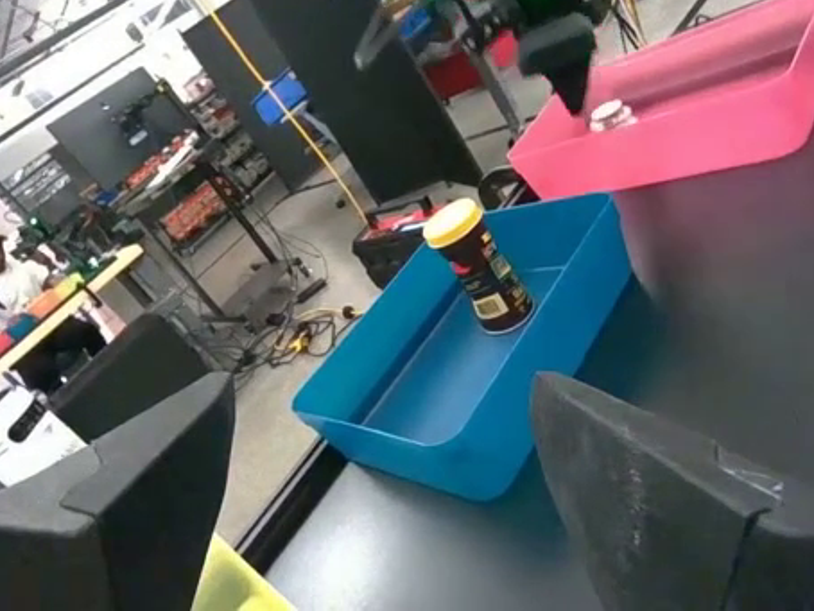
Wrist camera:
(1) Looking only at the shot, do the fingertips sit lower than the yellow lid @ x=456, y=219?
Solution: yes
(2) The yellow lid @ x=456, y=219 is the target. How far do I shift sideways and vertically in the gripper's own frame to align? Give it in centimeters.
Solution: 8.7 cm right, then 4.6 cm down
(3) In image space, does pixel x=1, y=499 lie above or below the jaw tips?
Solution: below
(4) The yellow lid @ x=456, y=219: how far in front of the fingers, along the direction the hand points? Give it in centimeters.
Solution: 35.6 cm
